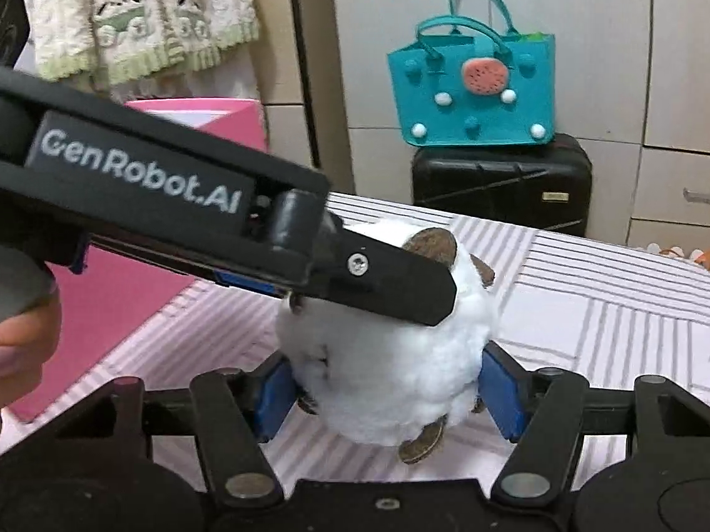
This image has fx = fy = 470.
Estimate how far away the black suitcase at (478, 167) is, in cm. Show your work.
Physical span ≈ 33.7 cm
Endpoints: (413, 155), (591, 189)
Span in the image = √((591 − 413)² + (189 − 155)²) = 181 px
Distance from the camera = focal length × physical span / span in the image = 470 × 33.7 / 181 = 87.5 cm
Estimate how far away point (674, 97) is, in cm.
81.9
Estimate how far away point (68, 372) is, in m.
0.229
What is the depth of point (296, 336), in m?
0.134
